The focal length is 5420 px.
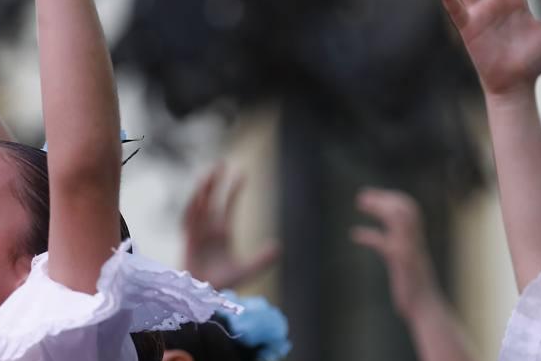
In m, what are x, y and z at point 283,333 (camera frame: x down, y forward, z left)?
(0.22, 7.66, -0.02)

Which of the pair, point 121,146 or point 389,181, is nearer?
point 121,146

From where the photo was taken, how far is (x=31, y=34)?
710 inches

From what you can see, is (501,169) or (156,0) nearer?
(501,169)

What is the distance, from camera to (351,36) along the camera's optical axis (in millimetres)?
10603

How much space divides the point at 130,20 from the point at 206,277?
2.69 metres

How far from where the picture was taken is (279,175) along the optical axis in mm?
10504

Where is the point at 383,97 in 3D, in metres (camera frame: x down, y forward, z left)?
(-0.16, 10.62, -0.22)

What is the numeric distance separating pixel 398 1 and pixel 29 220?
5019 millimetres

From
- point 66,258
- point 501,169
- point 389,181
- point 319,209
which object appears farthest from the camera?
point 389,181

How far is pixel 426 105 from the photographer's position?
10851mm

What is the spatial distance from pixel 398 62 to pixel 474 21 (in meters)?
4.13

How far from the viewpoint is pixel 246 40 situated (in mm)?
10685

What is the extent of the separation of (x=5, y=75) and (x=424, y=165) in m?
9.24

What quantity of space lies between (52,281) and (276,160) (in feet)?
17.6

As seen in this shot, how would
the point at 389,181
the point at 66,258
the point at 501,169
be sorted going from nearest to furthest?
the point at 66,258 → the point at 501,169 → the point at 389,181

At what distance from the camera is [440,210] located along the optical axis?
2040cm

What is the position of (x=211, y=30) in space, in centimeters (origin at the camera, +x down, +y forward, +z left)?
(-30, 1086, 12)

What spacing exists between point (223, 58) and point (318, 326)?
742 millimetres

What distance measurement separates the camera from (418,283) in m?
8.21

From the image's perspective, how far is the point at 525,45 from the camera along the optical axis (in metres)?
6.47

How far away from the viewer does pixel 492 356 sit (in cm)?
1936
